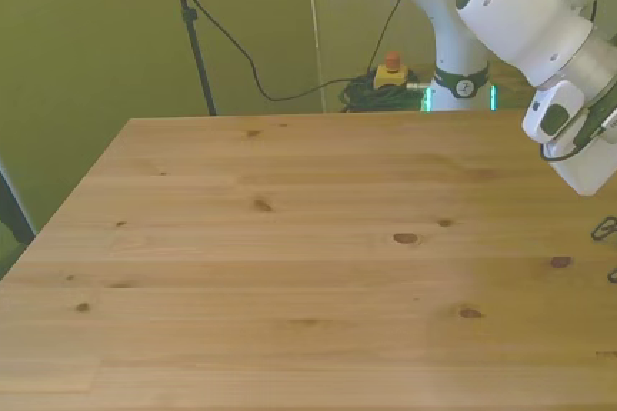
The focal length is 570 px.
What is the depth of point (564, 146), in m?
0.594
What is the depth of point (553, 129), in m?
0.579
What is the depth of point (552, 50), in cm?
55.8
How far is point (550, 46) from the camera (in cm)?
55.7
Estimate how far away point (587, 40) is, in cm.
55.5
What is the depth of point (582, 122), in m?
0.580
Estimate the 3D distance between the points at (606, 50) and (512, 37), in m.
0.094
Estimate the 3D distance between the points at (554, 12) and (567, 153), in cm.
14.8
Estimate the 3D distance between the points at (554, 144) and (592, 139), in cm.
4.3
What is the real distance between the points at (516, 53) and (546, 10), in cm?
4.9
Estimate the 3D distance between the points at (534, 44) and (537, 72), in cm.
3.0
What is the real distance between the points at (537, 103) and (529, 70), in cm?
4.7
